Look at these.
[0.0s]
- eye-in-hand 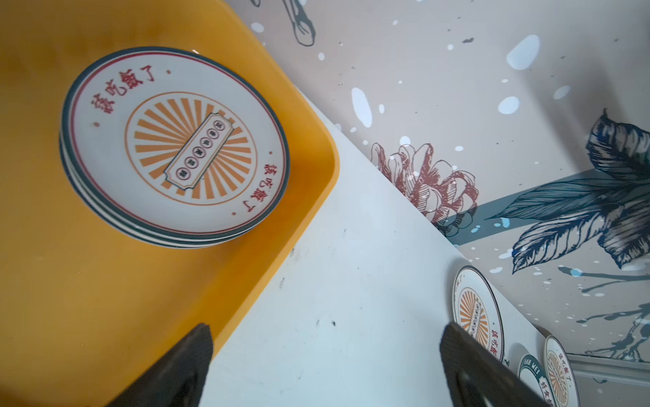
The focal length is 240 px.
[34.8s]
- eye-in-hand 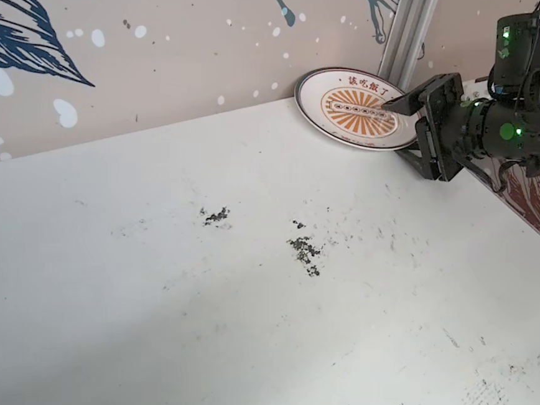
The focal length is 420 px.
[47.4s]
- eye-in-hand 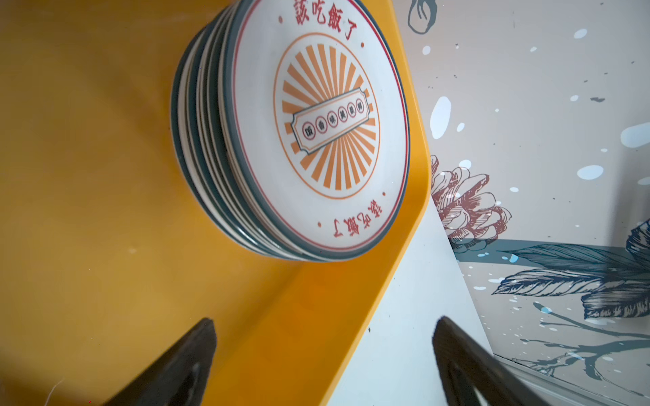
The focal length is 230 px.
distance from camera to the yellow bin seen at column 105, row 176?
The distance between the camera and the yellow bin seen at column 105, row 176 comes out to 0.123 meters.
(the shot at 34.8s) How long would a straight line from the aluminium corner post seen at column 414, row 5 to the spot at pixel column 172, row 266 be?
The estimated distance from the spot at pixel column 172, row 266 to the aluminium corner post seen at column 414, row 5 is 0.486 meters.
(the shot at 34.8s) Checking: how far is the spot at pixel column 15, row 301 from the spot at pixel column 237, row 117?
Straight-line distance, the spot at pixel column 15, row 301 to the spot at pixel column 237, row 117: 0.291 meters.
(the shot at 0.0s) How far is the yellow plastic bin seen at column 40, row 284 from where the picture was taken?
The distance between the camera and the yellow plastic bin seen at column 40, row 284 comes out to 0.169 meters.
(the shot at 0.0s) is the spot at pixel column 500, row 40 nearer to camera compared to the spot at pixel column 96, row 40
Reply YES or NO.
NO
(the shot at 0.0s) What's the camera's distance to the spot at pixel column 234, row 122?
The image puts the spot at pixel column 234, row 122 at a depth of 0.256 meters.
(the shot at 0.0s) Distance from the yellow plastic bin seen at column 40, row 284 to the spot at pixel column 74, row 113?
The distance separating the spot at pixel column 74, row 113 and the yellow plastic bin seen at column 40, row 284 is roughly 0.115 meters.
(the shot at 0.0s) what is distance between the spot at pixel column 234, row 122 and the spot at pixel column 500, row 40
The distance from the spot at pixel column 234, row 122 to the spot at pixel column 500, row 40 is 0.313 meters.
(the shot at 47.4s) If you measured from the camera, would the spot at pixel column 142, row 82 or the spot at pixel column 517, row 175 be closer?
Looking at the spot at pixel column 142, row 82 and the spot at pixel column 517, row 175, what sits nearer the lens is the spot at pixel column 142, row 82.
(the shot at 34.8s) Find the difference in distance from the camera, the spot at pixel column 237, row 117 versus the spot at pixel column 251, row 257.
The spot at pixel column 237, row 117 is more remote from the camera than the spot at pixel column 251, row 257 by 0.145 meters.
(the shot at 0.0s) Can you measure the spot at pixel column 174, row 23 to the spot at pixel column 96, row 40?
The direct distance between the spot at pixel column 174, row 23 and the spot at pixel column 96, row 40 works out to 0.068 meters.
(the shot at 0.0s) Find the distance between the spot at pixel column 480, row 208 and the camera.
The spot at pixel column 480, row 208 is at a depth of 0.453 meters.
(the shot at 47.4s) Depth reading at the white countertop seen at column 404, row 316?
Relative to the camera, the white countertop seen at column 404, row 316 sits at a depth of 0.360 meters.
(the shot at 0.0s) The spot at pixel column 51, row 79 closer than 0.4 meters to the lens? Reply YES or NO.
YES
